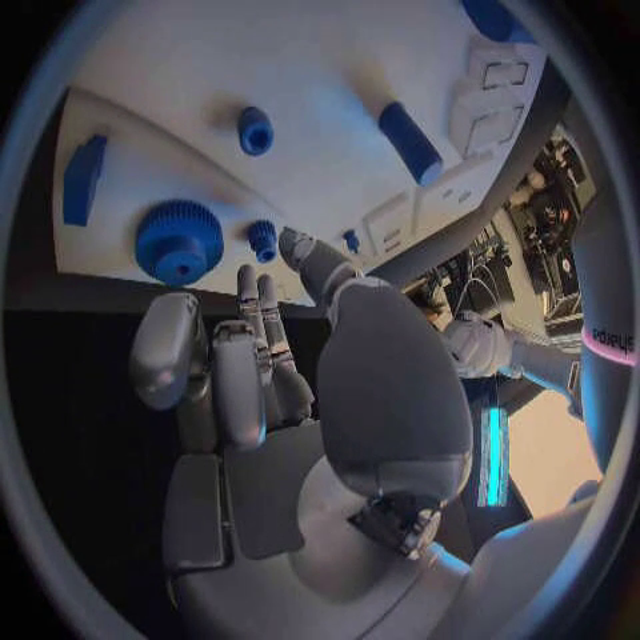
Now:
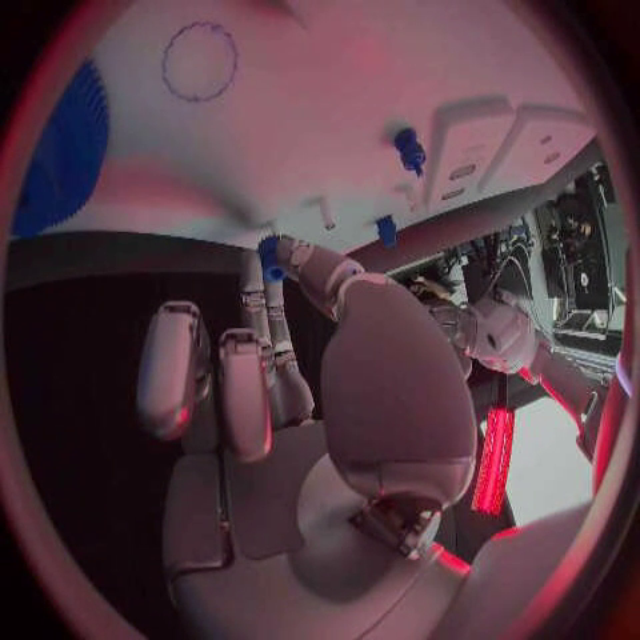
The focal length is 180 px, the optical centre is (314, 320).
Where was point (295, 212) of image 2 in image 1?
[292, 278]
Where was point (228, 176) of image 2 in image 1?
[259, 266]
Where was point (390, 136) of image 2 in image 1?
[339, 234]
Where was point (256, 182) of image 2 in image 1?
[272, 267]
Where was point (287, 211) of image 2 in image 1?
[287, 278]
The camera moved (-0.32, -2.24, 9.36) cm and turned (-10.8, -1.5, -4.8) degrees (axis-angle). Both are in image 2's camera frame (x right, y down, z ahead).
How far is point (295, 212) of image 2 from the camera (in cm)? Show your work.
Match in image 1: (292, 278)
Lens distortion: too large to triangulate
Depth by eye: about 13.3 cm
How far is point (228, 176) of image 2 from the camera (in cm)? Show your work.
Match in image 1: (259, 266)
Lens distortion: too large to triangulate
Depth by eye: about 7.7 cm
